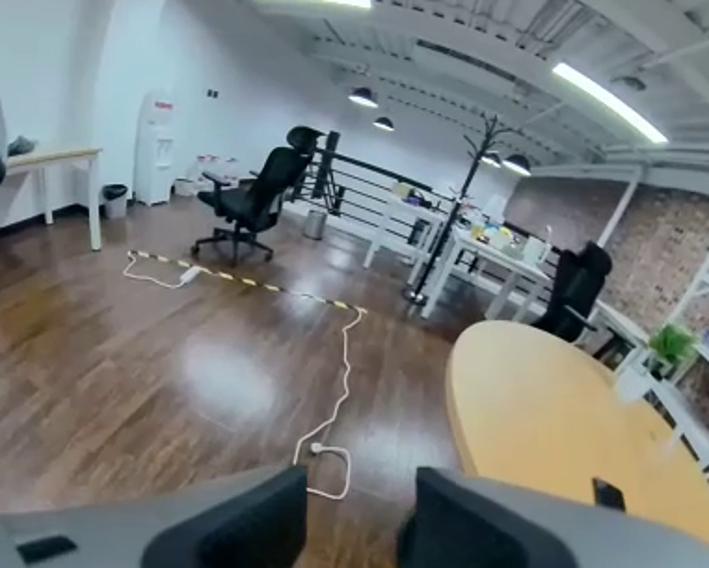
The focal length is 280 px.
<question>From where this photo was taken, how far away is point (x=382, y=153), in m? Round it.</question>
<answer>around 6.14 m</answer>
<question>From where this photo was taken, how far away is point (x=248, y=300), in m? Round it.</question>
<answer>around 1.75 m</answer>
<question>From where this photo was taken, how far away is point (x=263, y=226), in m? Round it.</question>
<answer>around 2.10 m</answer>
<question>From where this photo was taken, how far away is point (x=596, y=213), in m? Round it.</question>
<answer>around 3.58 m</answer>
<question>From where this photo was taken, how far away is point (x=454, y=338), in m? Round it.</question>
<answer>around 2.20 m</answer>
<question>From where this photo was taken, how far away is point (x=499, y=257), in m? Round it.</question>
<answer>around 1.99 m</answer>
